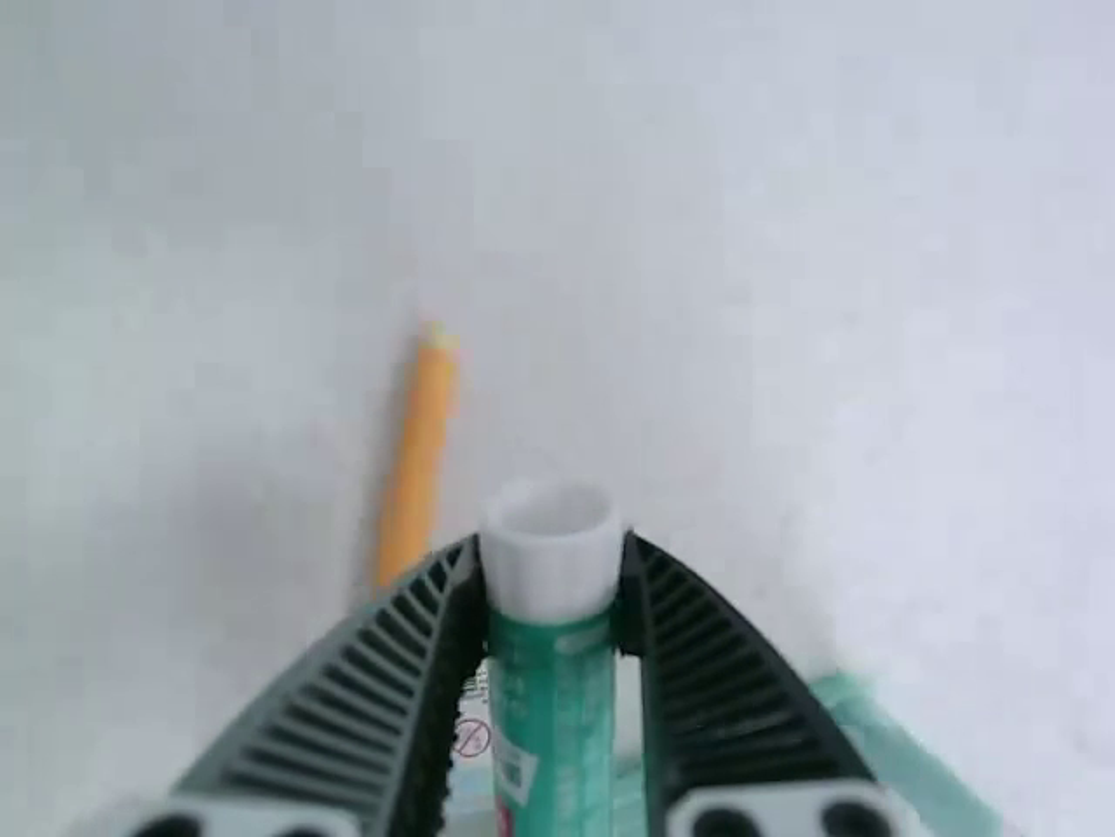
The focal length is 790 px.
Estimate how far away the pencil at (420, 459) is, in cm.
19.3
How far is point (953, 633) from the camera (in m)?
0.223
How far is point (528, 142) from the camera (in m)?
0.175
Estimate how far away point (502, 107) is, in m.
0.172
